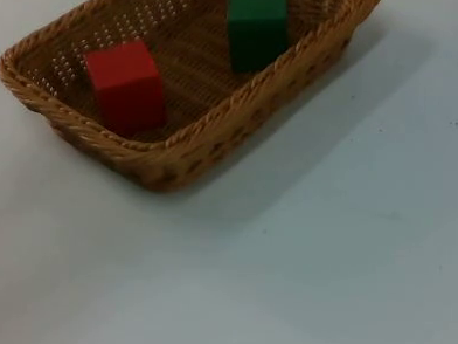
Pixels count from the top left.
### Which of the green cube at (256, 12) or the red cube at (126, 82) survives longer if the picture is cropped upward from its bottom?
the green cube

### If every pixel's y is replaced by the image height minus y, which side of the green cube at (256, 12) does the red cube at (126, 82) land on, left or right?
left

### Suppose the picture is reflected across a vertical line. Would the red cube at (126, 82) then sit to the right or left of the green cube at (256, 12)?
right

